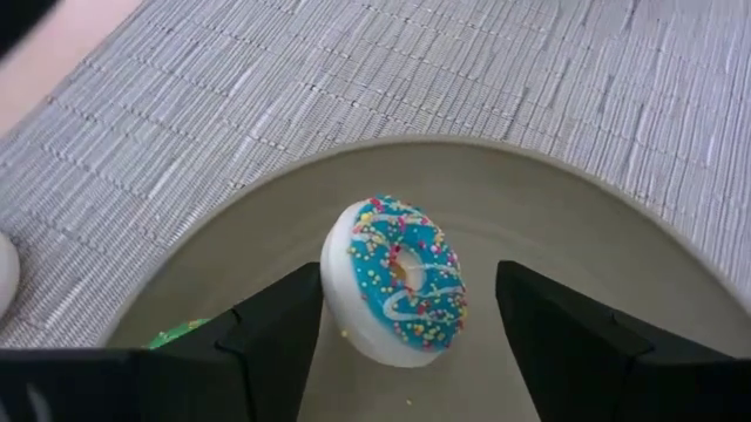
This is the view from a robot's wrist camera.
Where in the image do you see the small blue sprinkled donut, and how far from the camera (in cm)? (399, 281), 9.9 cm
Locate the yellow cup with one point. There isn't a yellow cup in this view.
